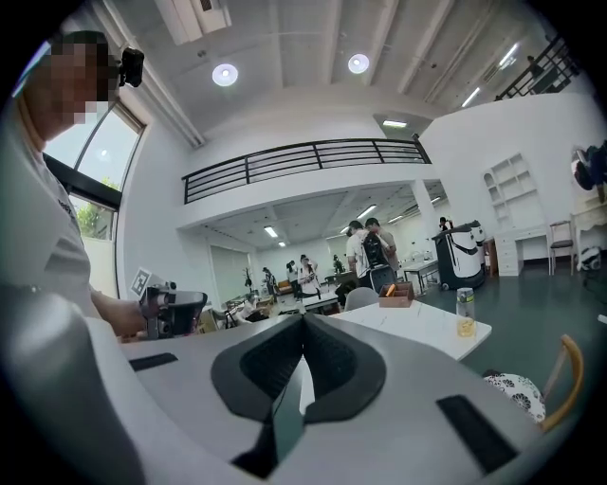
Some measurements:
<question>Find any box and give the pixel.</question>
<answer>395,297</answer>
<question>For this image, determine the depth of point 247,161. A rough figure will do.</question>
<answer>Approx. 2.7 m</answer>
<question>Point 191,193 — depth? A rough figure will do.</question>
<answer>Approx. 2.7 m</answer>
